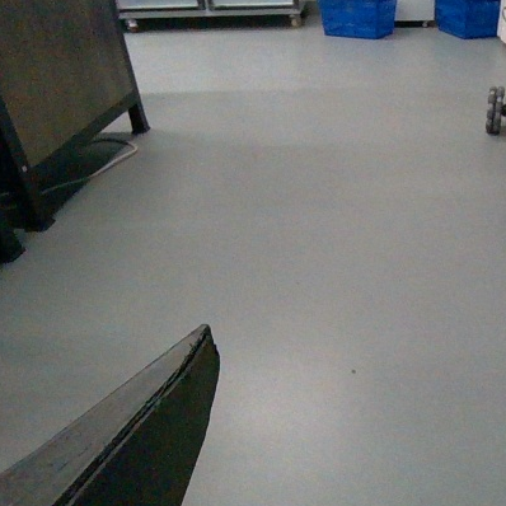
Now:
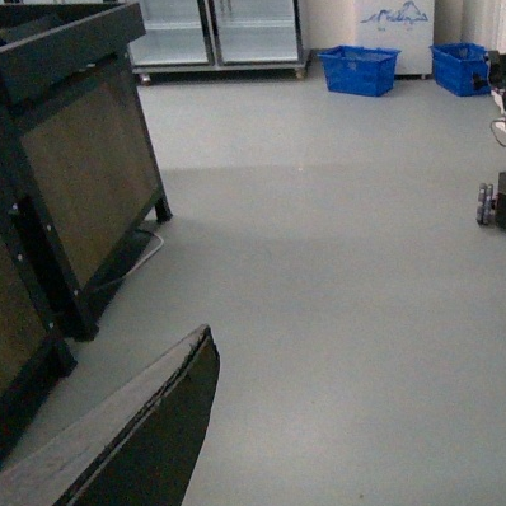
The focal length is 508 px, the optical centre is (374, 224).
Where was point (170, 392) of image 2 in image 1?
on the gripper
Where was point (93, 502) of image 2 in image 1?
on the gripper
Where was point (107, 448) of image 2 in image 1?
on the gripper
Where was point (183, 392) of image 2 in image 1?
on the gripper
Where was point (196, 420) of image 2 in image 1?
on the gripper
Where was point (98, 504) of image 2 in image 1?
on the gripper
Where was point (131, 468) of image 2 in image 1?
on the gripper
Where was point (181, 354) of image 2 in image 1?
on the gripper
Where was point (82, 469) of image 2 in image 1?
on the gripper
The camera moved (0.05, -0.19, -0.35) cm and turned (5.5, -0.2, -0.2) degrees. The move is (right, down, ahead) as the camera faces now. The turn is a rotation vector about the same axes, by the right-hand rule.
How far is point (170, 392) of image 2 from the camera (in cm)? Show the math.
Same point in image 1: it moves with the camera, so can't triangulate
Depth by eye ≈ 8.1 cm
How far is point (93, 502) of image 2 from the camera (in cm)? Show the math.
Same point in image 1: it moves with the camera, so can't triangulate
Depth by eye ≈ 6.4 cm
